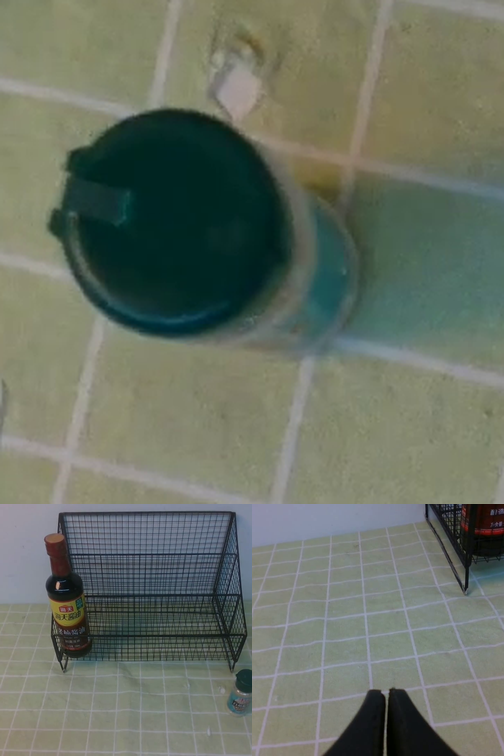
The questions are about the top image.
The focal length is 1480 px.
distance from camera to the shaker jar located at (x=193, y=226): 0.23m.
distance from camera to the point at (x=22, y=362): 0.34m.
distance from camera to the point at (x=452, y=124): 0.33m.
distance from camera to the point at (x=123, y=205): 0.23m.
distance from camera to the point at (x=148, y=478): 0.33m.
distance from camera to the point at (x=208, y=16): 0.34m.
